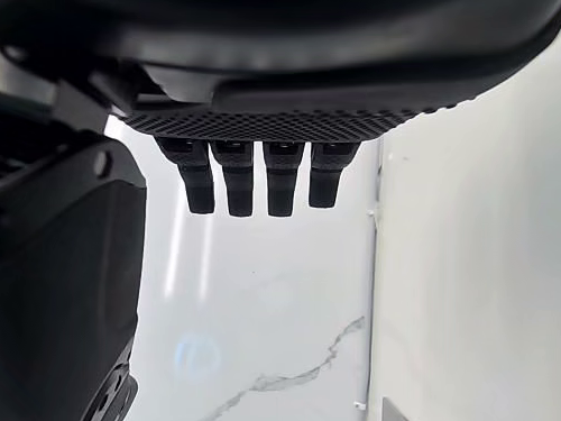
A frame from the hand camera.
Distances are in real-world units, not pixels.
<question>The point at x=352, y=46 is how far from the point at x=444, y=258?</question>
<answer>10.8 inches.</answer>
<question>What's the additional depth of the point at x=444, y=258 compared with the point at x=73, y=294?</question>
<answer>9.0 inches.</answer>
<question>Say whether the point at x=253, y=274 is located less than 41 inches from the camera that shot this. Answer yes or no.</question>
<answer>Yes.</answer>
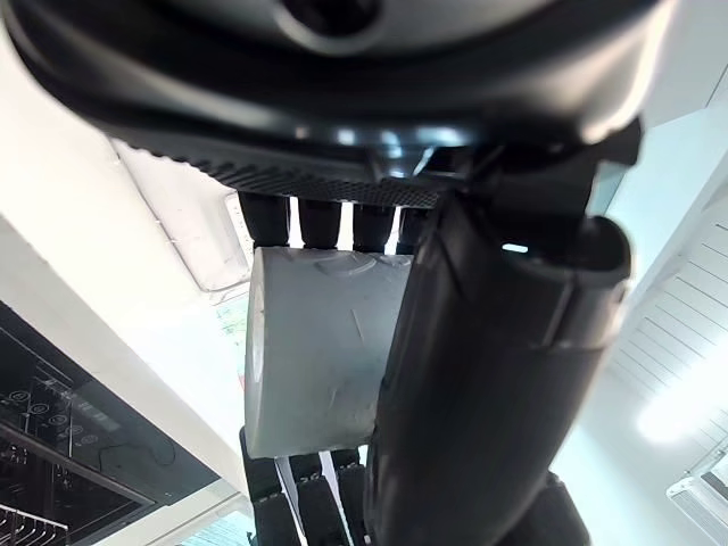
<question>The point at x=156, y=469 is how far from the point at x=488, y=309?</question>
<answer>24.0 inches.</answer>
<question>What's the additional depth of the point at x=246, y=454 compared with the point at x=263, y=387?</question>
<answer>1.4 inches.</answer>
<question>Say whether the point at x=156, y=469 is located less than 40 inches from the camera that shot this. Answer yes or no.</question>
<answer>Yes.</answer>
